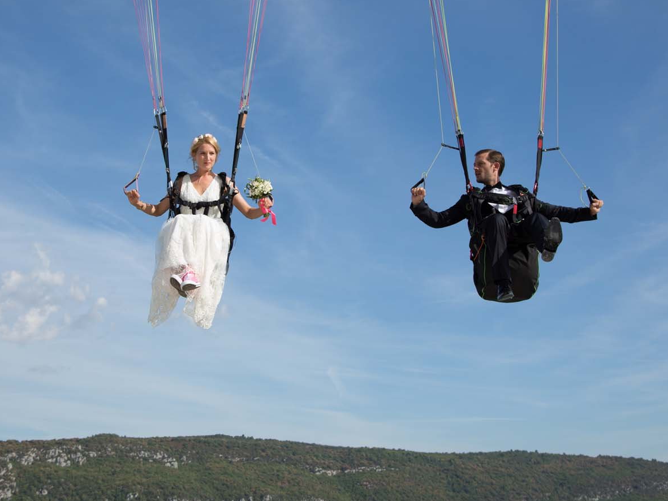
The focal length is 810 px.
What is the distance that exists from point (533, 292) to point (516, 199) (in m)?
1.12

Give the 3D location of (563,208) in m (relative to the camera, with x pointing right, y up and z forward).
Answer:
(2.78, 0.50, 9.81)

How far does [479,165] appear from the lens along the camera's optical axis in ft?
32.6

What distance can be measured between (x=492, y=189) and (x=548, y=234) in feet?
3.19

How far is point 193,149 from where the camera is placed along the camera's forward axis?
9.90m

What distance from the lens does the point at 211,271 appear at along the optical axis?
30.6ft

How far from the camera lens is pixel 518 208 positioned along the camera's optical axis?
9.55 m

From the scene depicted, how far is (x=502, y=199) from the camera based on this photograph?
9.65 metres

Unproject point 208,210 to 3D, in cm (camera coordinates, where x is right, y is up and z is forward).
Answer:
(-148, 47, 953)

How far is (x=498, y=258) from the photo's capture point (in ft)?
30.4

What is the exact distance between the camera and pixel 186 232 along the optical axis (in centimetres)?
925

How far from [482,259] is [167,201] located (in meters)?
3.79

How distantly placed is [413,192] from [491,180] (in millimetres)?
972

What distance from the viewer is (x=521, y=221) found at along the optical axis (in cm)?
951

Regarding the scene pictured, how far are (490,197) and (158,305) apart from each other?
4140mm

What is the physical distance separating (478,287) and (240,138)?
3.29 metres

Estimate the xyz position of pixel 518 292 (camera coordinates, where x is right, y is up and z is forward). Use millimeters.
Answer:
(2171, -496, 9516)

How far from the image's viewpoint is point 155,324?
9511 millimetres
